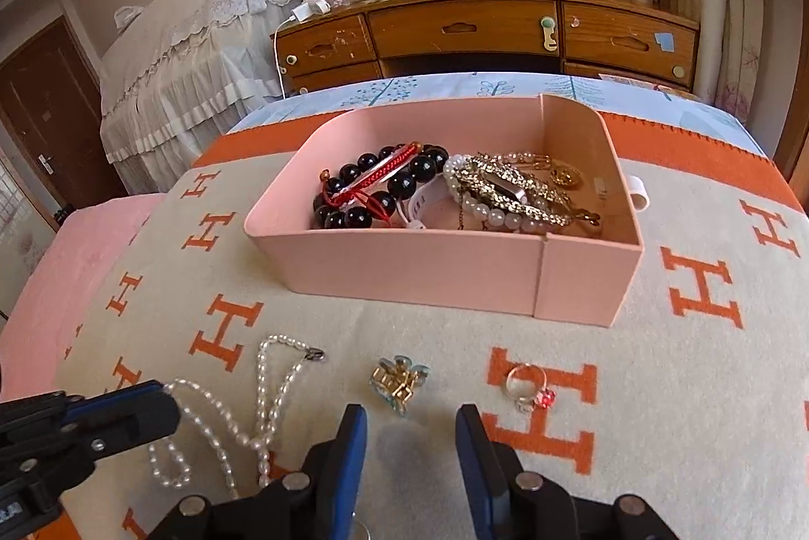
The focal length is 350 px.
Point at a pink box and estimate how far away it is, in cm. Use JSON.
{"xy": [409, 271], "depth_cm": 14.6}
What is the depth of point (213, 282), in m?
0.215
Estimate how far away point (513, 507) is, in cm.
7.3
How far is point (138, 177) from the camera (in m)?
1.469
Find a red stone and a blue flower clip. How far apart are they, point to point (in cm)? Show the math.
Red stone: at (530, 393), depth ≈ 13.1 cm
Blue flower clip: at (398, 383), depth ≈ 13.2 cm
Difference across the image ≈ 5.2 cm
Depth difference = 13.2 - 13.1 = 0.1 cm
Straight-line distance = sqrt(difference across the image^2 + depth difference^2) = sqrt(5.2^2 + 0.1^2) = 5.2 cm
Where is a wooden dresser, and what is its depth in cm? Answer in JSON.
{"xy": [466, 35], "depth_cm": 64.9}
